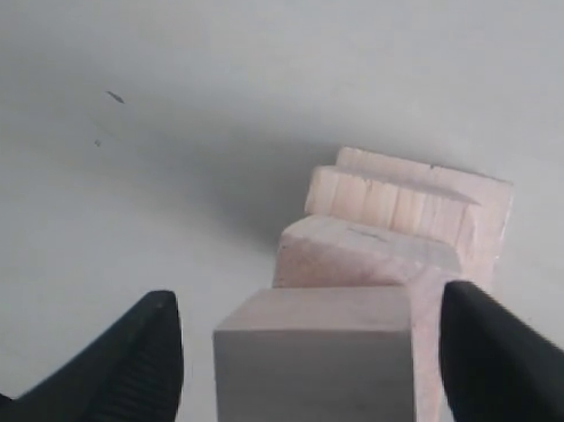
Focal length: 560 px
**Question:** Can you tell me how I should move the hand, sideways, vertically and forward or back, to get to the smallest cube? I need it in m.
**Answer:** Right 0.002 meters; down 0.003 meters; back 0.009 meters.

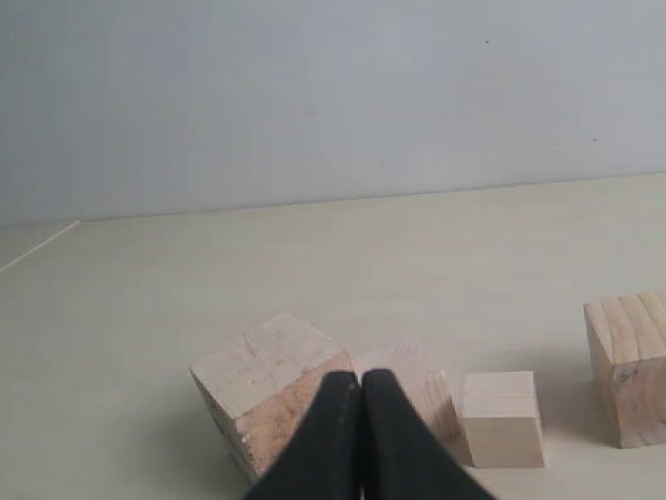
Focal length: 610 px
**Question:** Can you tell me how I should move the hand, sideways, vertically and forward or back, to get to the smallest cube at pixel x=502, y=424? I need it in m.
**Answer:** Right 0.087 meters; down 0.142 meters; forward 0.188 meters.

